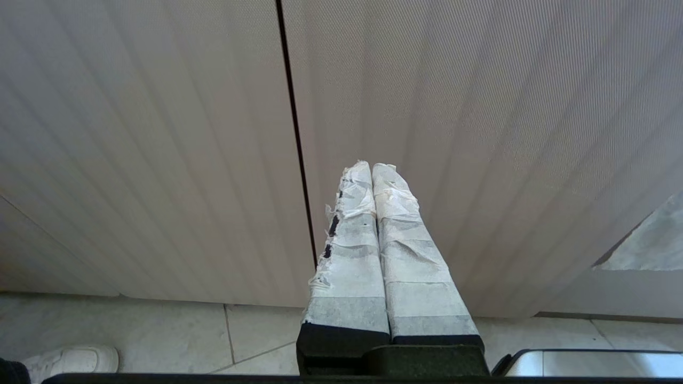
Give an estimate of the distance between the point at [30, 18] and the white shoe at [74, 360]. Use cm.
61.2 cm

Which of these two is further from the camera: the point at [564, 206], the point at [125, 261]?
the point at [125, 261]

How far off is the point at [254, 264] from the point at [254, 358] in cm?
24.1 cm

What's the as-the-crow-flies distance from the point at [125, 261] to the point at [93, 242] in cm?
5.8 cm

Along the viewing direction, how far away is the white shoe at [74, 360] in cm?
61.5 cm

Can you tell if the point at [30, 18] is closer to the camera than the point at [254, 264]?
yes

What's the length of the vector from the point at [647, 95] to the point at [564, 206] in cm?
14.5 cm

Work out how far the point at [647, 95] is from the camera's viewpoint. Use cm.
27.1 cm

